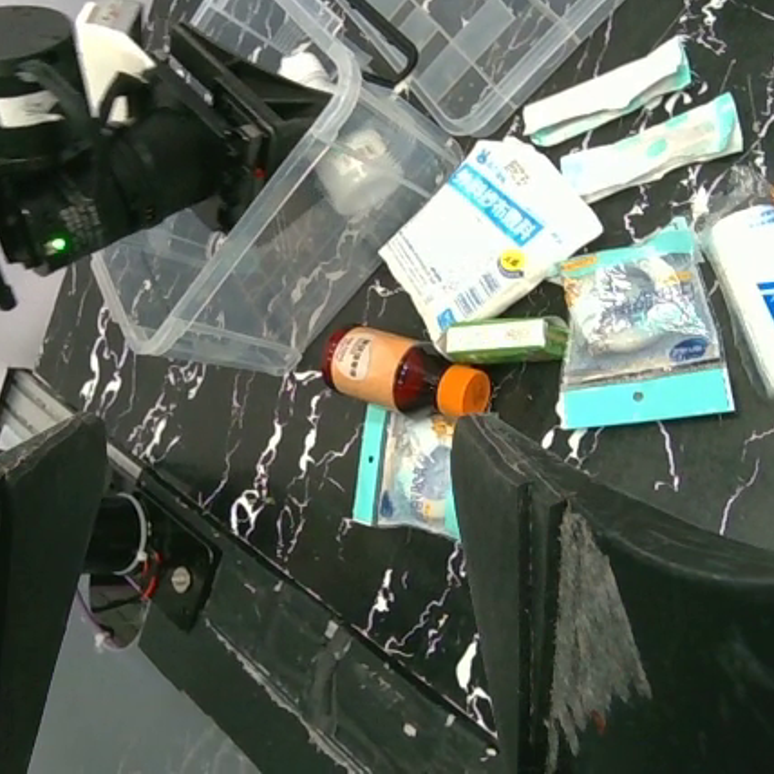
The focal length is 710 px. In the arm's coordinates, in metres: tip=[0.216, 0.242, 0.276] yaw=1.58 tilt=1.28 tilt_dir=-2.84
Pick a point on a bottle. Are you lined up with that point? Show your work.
Bottle: at (393, 371)
Going straight down, the gripper lands at: (671, 494)
Offset right in the image ≈ -0.123 m
Offset up in the image ≈ 0.072 m
Image right, in the arm's axes = (cos(yaw), sin(yaw)) = (cos(1.58), sin(1.58)) = (-0.009, 1.000)
Image up, in the arm's axes = (-sin(yaw), cos(yaw)) = (-1.000, -0.009)
Move = offset right × image right + offset up × image up = -0.123 × (-0.009, 1.000) + 0.072 × (-1.000, -0.009) = (-0.071, -0.124) m
Goal = tip + move = (0.216, 0.242) + (-0.071, -0.124) = (0.145, 0.118) m
Length of the move = √((-0.071)² + (-0.124)²) = 0.143 m
Lined up (within 0.02 m)? 0.143 ≥ 0.02, so no
